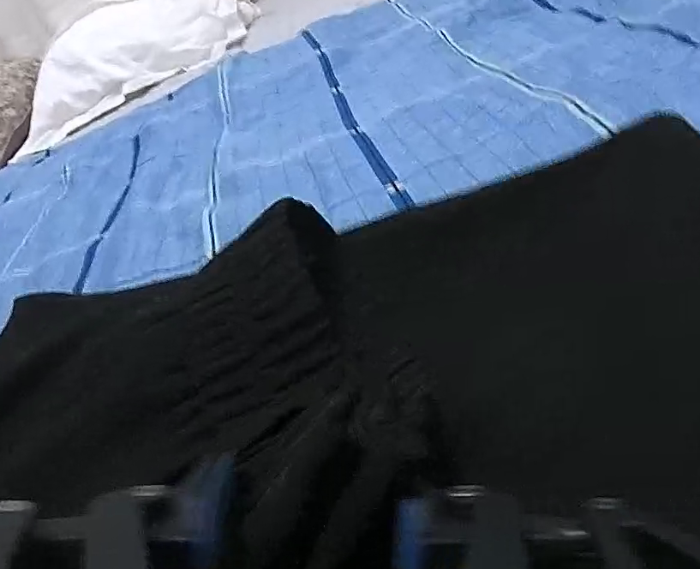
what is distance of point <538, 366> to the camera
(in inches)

7.0 inches

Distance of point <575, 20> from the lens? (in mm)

437 millimetres

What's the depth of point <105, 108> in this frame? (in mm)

999 millimetres

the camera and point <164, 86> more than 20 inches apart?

Yes

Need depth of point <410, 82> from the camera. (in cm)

45.0 centimetres

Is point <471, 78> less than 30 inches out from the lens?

Yes

